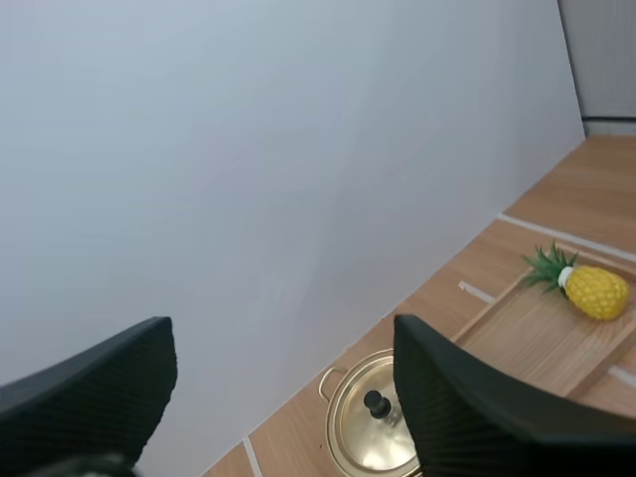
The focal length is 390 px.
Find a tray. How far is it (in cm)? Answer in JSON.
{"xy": [531, 335], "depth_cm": 51.9}
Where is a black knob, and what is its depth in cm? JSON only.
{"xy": [379, 404], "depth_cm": 45.5}
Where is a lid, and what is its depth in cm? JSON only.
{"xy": [370, 442], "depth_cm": 45.4}
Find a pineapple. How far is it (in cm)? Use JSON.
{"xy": [597, 290], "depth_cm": 45.9}
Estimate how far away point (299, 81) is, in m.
0.498
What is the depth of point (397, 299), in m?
0.698
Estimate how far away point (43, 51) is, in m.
0.379
